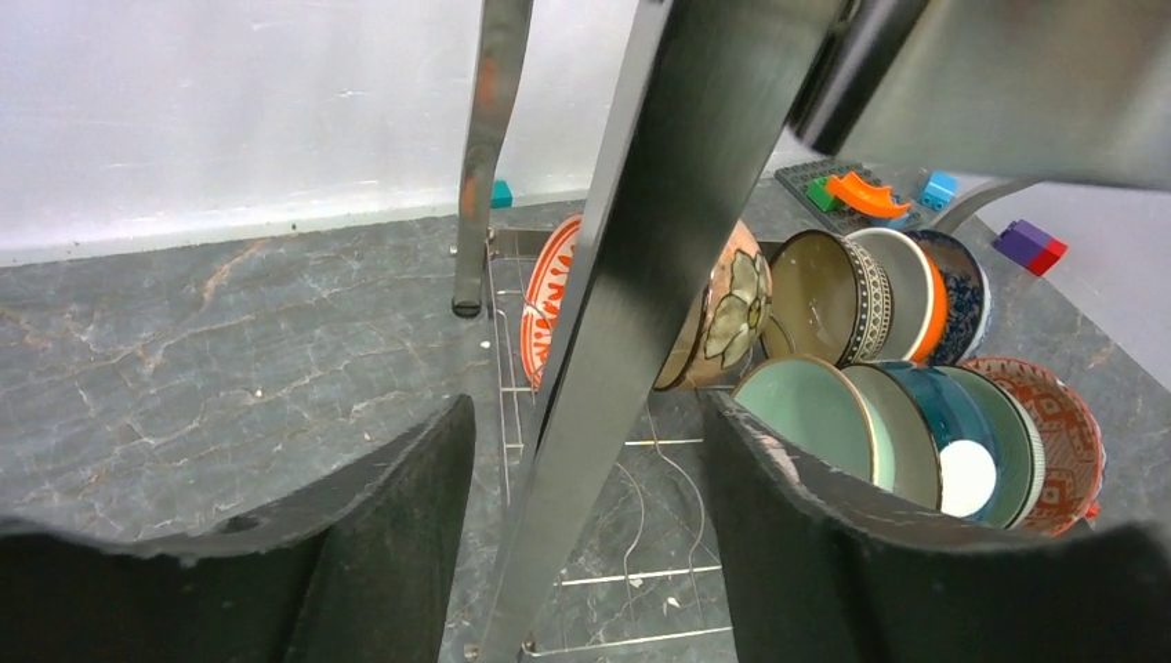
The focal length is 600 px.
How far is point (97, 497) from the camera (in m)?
0.339
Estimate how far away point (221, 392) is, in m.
0.393
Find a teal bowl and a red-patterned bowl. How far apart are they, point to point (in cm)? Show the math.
Teal bowl: pixel (961, 431), depth ≈ 30.7 cm
Red-patterned bowl: pixel (1070, 435), depth ≈ 32.0 cm
Gap across the image ≈ 6.8 cm
Depth gap = 32.0 - 30.7 = 1.3 cm
Straight-line distance = √(gap across the image² + depth gap²) = √(6.8² + 1.3²) = 6.9 cm
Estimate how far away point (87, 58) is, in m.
0.369
